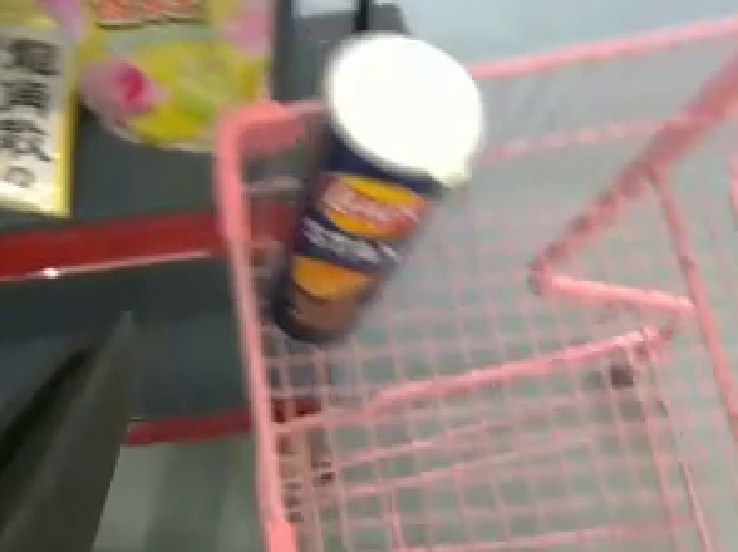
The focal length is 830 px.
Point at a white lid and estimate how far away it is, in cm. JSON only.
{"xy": [400, 91], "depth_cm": 34.6}
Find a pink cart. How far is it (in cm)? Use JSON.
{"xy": [538, 508], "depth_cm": 110.3}
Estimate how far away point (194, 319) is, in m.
1.026
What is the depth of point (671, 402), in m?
1.144
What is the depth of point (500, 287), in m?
1.200
